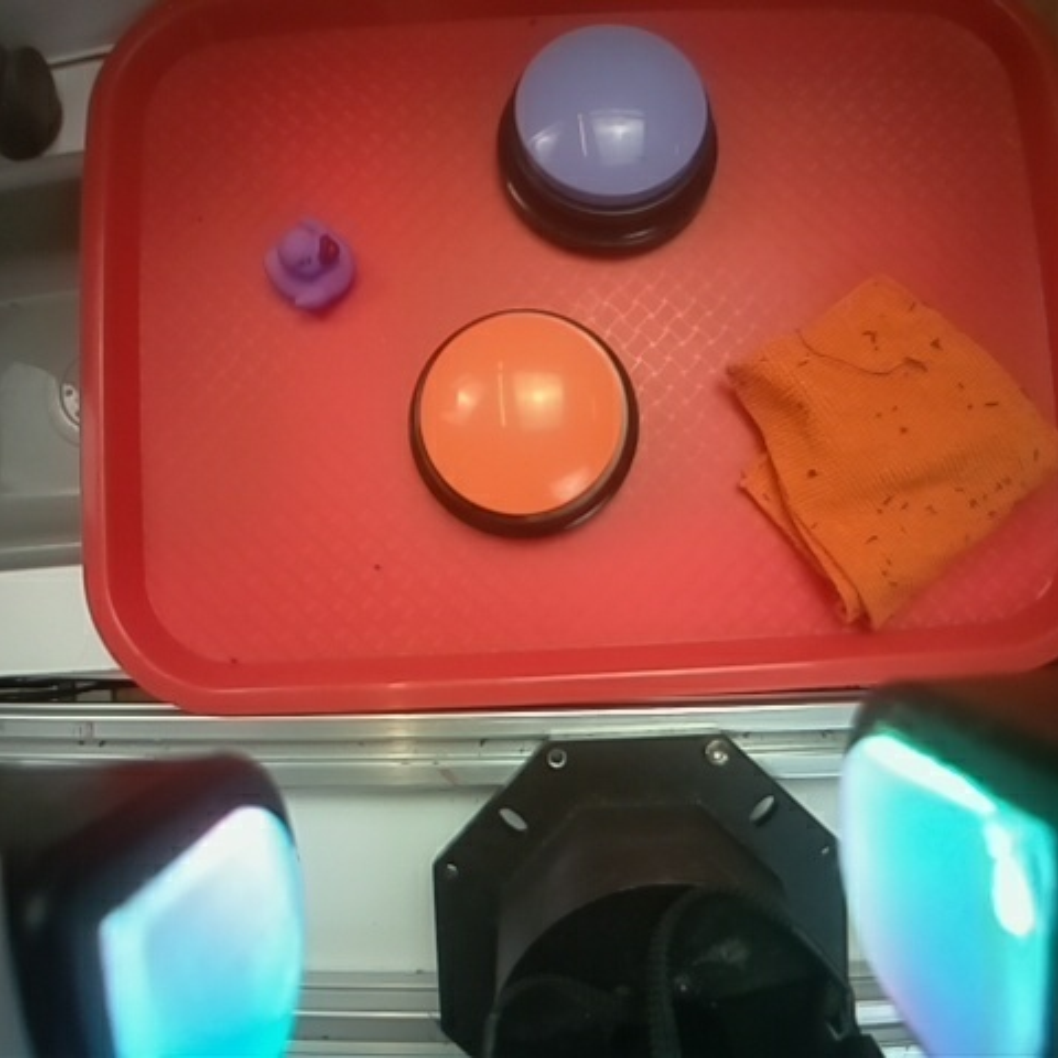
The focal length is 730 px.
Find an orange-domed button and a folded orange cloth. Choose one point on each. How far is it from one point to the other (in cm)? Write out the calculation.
Orange-domed button: pixel (523, 413), depth ≈ 26.0 cm
Folded orange cloth: pixel (902, 441), depth ≈ 26.6 cm
Offset across the image ≈ 14.0 cm
Depth offset = 26.6 - 26.0 = 0.6 cm
Distance = sqrt(offset across the image^2 + depth offset^2) = sqrt(14.0^2 + 0.6^2) = 14.0 cm
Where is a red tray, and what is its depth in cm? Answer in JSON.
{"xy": [241, 574], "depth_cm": 28.4}
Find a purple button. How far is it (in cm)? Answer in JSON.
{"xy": [609, 135], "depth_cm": 26.0}
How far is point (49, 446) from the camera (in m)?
0.300
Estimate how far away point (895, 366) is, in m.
0.269
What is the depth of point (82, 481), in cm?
27.5
